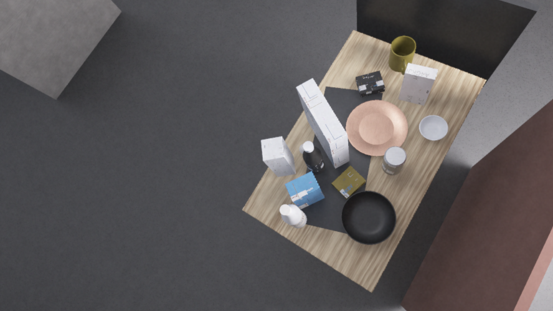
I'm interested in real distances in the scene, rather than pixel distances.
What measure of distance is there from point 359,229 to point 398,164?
247mm

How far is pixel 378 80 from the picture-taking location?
1247 millimetres

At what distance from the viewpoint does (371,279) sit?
109.4 cm

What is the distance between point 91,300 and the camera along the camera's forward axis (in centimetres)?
215.8

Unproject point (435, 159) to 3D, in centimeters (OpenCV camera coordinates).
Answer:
(52.6, 1.2, 115.7)

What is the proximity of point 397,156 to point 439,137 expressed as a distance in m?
0.207

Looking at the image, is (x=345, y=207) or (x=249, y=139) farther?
(x=249, y=139)

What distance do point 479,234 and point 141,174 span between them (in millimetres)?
1980

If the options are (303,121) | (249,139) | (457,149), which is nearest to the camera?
(303,121)

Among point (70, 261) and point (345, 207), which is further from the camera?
point (70, 261)

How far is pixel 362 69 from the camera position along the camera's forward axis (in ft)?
4.286

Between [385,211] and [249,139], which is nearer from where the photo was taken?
[385,211]

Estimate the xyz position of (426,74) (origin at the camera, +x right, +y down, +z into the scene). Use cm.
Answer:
(45.3, -24.3, 105.3)

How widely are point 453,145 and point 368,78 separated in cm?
98.9

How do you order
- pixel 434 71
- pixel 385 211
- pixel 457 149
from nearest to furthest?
pixel 434 71
pixel 385 211
pixel 457 149

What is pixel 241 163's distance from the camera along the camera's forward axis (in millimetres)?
2207

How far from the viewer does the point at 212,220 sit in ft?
7.019

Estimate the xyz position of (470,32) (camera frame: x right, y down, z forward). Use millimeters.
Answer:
(617, -390, 1111)

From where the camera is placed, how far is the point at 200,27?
259.4 centimetres

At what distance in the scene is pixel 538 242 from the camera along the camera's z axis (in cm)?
69.2

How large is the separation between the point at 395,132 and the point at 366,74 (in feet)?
0.778

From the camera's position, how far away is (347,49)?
134.4cm

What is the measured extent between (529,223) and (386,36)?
0.859m
